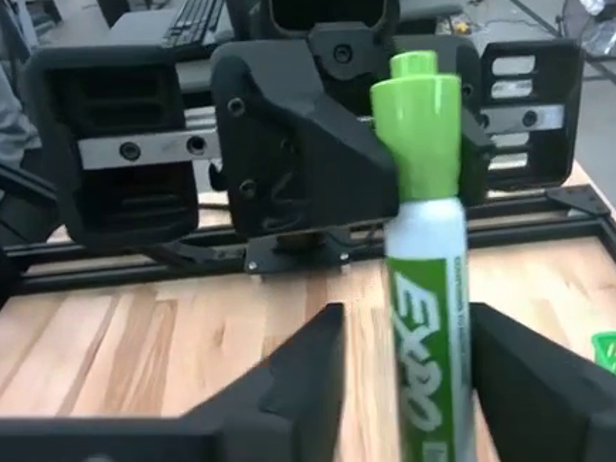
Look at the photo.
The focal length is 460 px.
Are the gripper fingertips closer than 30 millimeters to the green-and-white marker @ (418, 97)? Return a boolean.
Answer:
false
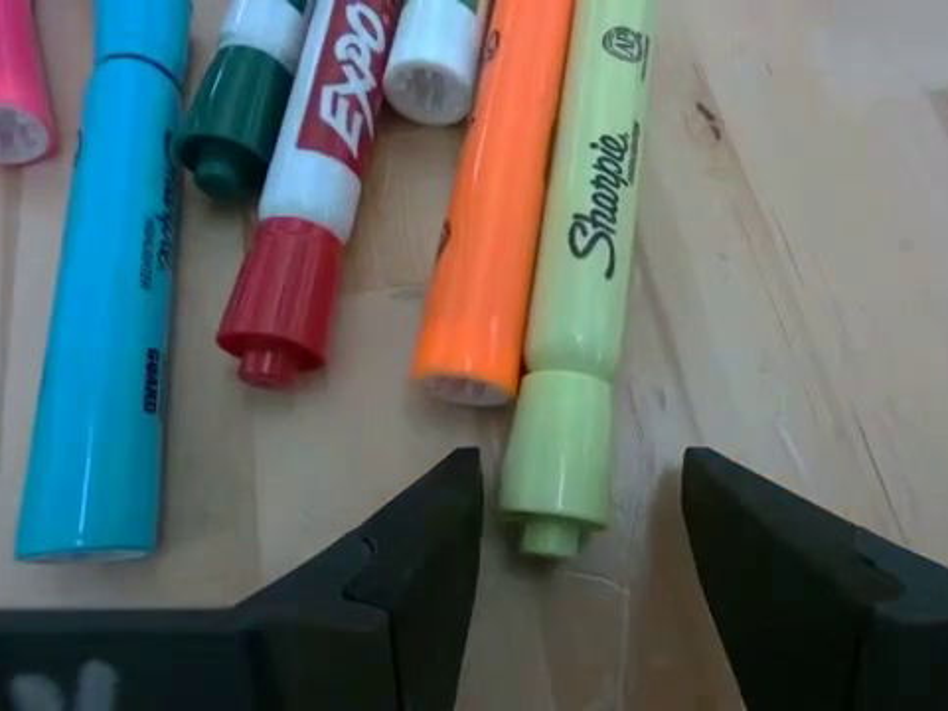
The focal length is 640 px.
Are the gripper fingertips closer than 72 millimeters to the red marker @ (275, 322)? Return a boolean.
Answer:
true
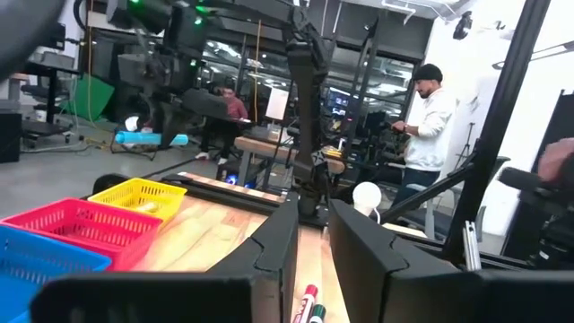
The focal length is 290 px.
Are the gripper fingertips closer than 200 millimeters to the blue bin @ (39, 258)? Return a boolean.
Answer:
false
